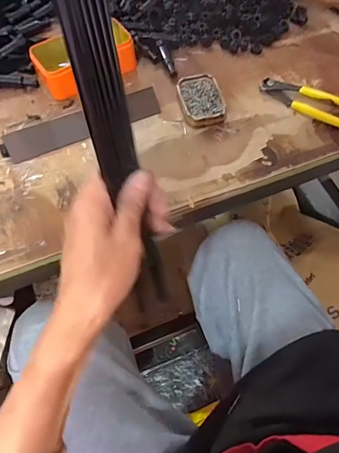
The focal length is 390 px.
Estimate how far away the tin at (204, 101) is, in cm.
57.6
